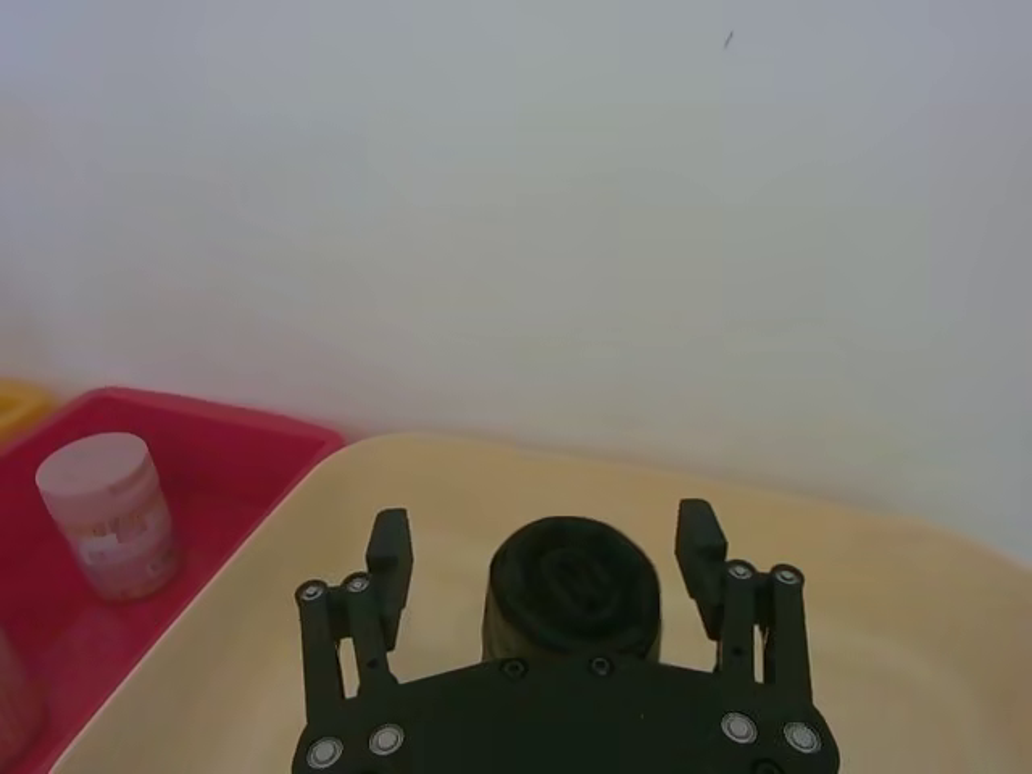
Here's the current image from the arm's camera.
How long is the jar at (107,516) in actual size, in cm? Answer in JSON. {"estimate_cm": 9.0}
